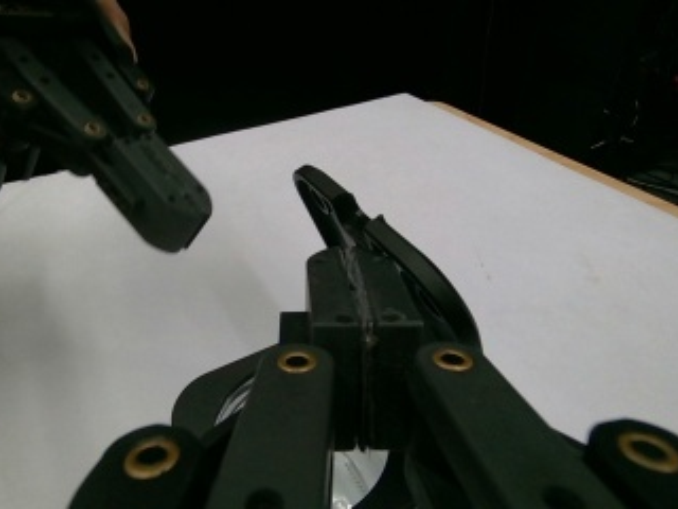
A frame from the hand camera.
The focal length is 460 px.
Could you estimate how far the spot at pixel 102,285 is from the camera? [cm] Number only.
30.9

Please give distance of the spot at pixel 653,149 from the spot at pixel 484,317. [cm] Number only.
183.9

What's the camera-distance offset of the spot at pixel 653,149 beyond the spot at pixel 484,317? [cm] Number only.
145.1

Please tell me the depth of the spot at pixel 77,219 as seen from the camera. [cm] Number only.
37.1

Tell me whether the spot at pixel 90,291 is closer to the camera than the spot at pixel 507,242.
yes

